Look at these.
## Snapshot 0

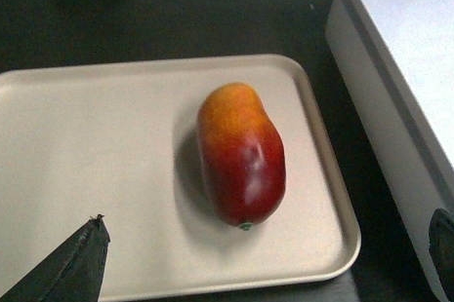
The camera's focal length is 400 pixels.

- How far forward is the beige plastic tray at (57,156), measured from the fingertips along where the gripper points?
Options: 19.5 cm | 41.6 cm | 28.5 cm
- 19.5 cm
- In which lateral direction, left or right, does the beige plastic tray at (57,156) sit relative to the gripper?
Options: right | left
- left
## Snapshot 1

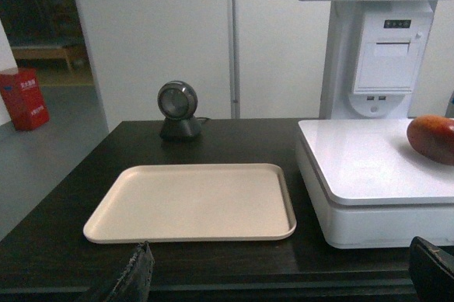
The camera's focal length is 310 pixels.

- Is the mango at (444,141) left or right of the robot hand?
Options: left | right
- right
